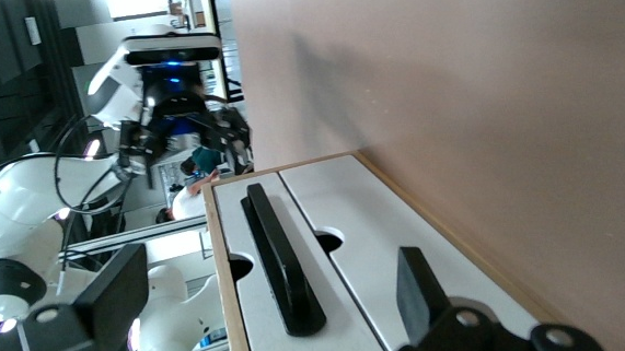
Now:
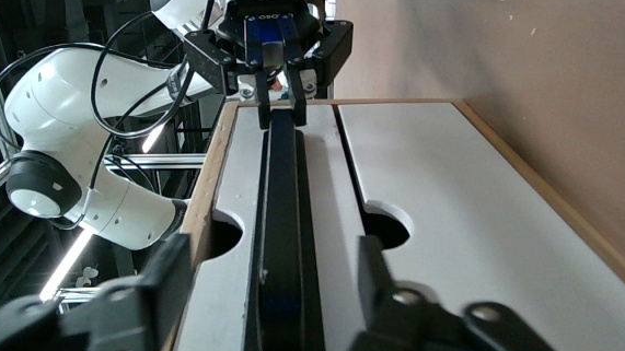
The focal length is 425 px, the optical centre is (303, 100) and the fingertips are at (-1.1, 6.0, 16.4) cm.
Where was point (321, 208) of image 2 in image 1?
[292, 237]
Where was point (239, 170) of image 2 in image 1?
[234, 227]
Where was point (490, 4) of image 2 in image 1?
[361, 92]
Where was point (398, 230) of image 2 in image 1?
[335, 240]
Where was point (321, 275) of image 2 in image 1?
[304, 271]
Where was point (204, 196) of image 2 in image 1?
[219, 248]
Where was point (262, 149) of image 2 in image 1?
[244, 211]
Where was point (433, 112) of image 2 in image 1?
[341, 162]
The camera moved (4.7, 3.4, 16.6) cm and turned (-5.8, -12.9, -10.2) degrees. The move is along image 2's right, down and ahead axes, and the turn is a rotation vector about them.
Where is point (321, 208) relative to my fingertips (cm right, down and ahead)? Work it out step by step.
Same point in image 1: (292, 237)
Lens distortion: small
With the camera's turn undone = (292, 237) rotated by (5.8, 12.9, 10.2) degrees = (367, 197)
Shift in x = 367 - 321 = 46 px
Pixels from centre = 367 - 303 = 64 px
Depth = (focal length * move right - pixels from centre * move ahead) / shift = (425 * 4.7 - 64 * 16.6) / 46 = (1997.5 - 1062.4) / 46 = 935.1 / 46 = 20.3 cm
Right of the camera = (x - centre x) * depth / focal length = (321 - 303) * 20.3 / 425 = 0.9 cm
Down from the camera = (y - centre y) * depth / focal length = (208 - 100) * 20.3 / 425 = 5.2 cm
Offset = (right, down, depth) - fingertips = (0.9, 5.2, 20.3) - (-1.1, 6.0, 16.4) = (2.0, -0.8, 3.9) cm
Between the fingers? no
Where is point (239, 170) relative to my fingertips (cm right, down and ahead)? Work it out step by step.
Same point in image 1: (234, 227)
Lens distortion: small
With the camera's turn undone = (234, 227) rotated by (5.8, 12.9, 10.2) degrees = (314, 175)
Shift in x = 314 - 239 = 75 px
Pixels from centre = 314 - 303 = 11 px
Depth = (focal length * move right - pixels from centre * move ahead) / shift = (425 * 4.7 - 11 * 16.6) / 75 = (1997.5 - 182.6) / 75 = 1814.9 / 75 = 24.2 cm
Right of the camera = (x - centre x) * depth / focal length = (239 - 303) * 24.2 / 425 = -3.6 cm
Down from the camera = (y - centre y) * depth / focal length = (170 - 100) * 24.2 / 425 = 4.0 cm
Offset = (right, down, depth) - fingertips = (-3.6, 4.0, 24.2) - (-1.1, 6.0, 16.4) = (-2.5, -2.0, 7.8) cm
Between the fingers? no
